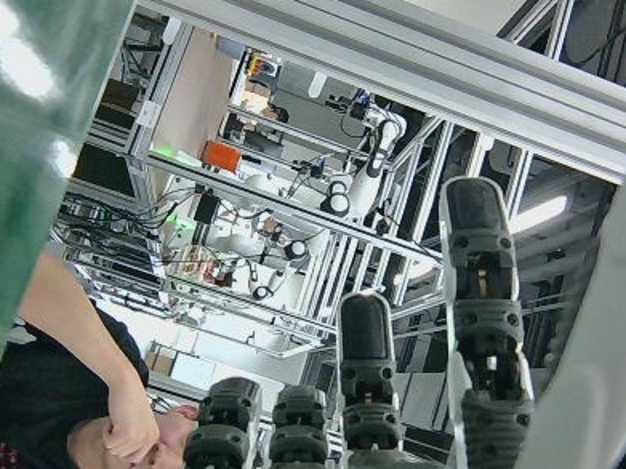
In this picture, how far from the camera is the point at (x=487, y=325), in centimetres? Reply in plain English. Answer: Along the camera's viewing axis, the point at (x=487, y=325) is 19.1 cm out.
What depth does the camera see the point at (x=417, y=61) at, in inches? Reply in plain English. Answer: The depth of the point at (x=417, y=61) is 20.3 in.
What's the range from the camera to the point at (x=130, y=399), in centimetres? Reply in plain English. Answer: The point at (x=130, y=399) lies at roughly 111.0 cm from the camera.
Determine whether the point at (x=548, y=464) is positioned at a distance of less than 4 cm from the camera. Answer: no
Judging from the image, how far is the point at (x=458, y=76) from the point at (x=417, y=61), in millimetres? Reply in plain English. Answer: A straight line from the point at (x=458, y=76) to the point at (x=417, y=61) would be 31 mm long.
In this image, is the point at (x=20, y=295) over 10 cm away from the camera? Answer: yes
